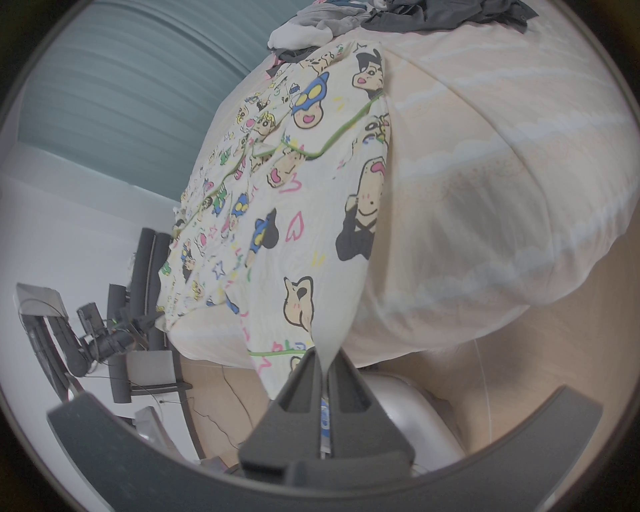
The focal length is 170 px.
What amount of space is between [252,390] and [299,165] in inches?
40.52

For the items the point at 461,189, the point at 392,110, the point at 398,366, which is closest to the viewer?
the point at 461,189

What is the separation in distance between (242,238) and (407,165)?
155 millimetres

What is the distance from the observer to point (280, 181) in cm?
14.6

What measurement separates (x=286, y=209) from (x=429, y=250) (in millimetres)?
101

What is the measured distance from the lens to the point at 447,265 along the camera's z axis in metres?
0.083

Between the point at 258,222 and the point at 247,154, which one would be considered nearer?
the point at 258,222

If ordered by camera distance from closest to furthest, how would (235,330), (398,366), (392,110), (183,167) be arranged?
(392,110) → (235,330) → (398,366) → (183,167)

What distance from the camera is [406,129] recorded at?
10.4 centimetres

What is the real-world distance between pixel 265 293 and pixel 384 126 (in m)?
0.153

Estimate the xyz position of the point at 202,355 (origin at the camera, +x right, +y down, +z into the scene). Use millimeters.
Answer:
(-214, 181, 250)

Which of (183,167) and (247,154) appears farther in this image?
(183,167)

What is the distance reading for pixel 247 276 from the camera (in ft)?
0.477

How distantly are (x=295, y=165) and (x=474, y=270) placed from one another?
15.2cm

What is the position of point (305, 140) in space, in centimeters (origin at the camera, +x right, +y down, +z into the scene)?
(-1.3, -10.0, 13.2)

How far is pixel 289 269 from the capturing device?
0.111 m

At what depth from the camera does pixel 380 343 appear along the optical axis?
4.46 inches

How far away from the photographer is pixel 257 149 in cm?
17.6

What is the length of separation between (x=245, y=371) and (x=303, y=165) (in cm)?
103.1

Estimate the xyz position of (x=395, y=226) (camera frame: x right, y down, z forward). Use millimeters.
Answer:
(46, -18, 99)

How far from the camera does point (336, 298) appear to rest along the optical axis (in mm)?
83

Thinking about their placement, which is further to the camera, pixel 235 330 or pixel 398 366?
pixel 398 366

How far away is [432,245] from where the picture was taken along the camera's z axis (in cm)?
8.7
